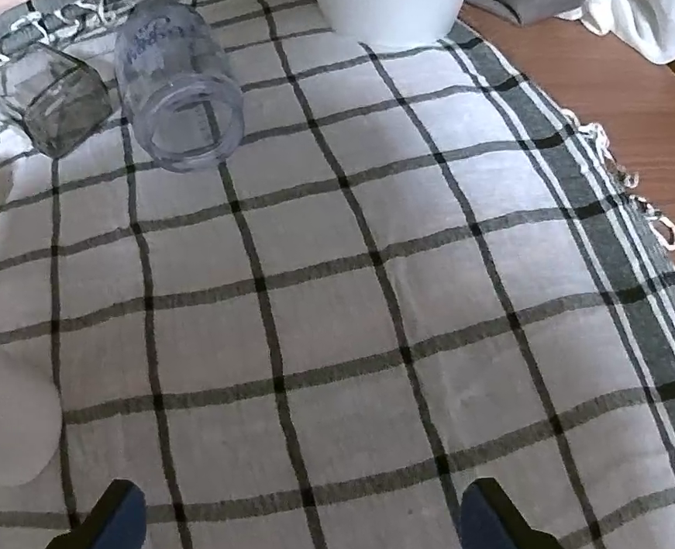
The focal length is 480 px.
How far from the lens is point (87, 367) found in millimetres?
216

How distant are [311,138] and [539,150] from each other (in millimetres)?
141

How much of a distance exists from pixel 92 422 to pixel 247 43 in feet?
0.964

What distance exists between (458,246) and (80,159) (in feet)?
0.824

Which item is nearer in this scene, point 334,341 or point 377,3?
point 334,341

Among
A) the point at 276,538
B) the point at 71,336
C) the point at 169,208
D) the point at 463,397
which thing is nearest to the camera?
the point at 276,538

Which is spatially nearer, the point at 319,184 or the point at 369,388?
the point at 369,388

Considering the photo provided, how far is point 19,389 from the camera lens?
0.582 feet

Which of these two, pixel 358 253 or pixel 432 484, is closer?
pixel 432 484

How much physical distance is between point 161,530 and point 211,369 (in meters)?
0.079

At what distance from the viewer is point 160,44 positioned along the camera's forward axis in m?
0.239

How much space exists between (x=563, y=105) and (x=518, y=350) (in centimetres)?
20.2

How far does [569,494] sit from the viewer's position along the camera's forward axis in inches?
7.07

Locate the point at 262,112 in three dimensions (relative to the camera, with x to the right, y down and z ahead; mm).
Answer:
(-47, -108, 298)

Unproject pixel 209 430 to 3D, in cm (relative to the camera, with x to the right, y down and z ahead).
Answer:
(-5.7, 6.9, 20.0)

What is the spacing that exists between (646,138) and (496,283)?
20.1 cm

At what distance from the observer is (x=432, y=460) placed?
0.625ft

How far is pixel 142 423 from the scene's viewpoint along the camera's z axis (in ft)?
0.661

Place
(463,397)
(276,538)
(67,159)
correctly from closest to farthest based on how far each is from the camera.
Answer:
(276,538) < (463,397) < (67,159)

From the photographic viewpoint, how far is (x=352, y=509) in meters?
0.181

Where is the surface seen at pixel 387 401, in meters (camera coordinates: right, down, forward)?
(0.022, 0.055, 0.204)

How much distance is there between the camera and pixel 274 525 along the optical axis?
0.179m

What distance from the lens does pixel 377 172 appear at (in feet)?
0.880
